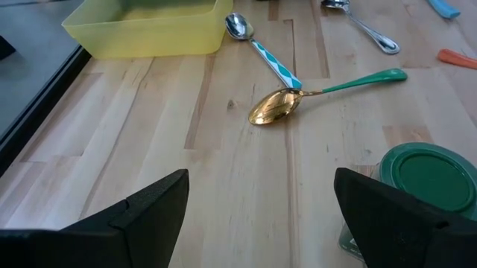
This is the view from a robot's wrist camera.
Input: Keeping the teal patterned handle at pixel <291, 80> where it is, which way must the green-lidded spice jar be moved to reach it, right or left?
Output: Left.
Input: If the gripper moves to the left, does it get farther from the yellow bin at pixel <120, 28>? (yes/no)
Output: No.
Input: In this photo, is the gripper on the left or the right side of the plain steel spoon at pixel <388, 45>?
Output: Left.
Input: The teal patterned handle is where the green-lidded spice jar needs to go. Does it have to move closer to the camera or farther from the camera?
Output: Farther.
